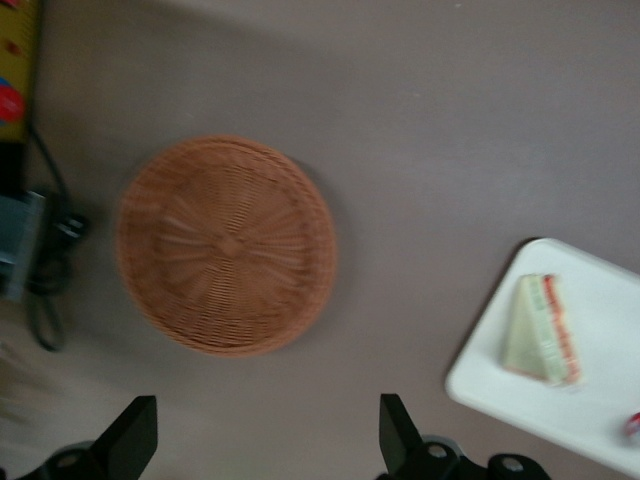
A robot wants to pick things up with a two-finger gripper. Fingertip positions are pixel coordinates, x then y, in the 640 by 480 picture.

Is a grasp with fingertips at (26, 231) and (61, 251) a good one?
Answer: Yes

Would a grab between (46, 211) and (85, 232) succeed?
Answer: No

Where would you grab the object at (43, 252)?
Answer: [[21, 234], [57, 278]]

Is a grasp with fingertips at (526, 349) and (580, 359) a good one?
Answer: Yes

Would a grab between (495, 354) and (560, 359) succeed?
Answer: No

